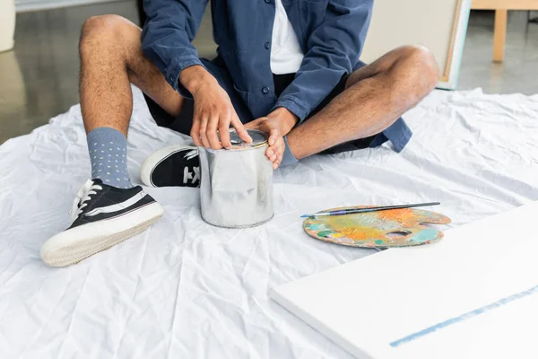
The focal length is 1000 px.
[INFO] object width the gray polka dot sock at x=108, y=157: 0.08 meters
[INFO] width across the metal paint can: 0.16 meters
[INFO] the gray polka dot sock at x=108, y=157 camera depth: 2.23 meters
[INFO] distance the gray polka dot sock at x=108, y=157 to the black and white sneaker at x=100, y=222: 0.21 meters
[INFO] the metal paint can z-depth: 2.15 meters
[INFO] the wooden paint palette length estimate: 0.31 meters
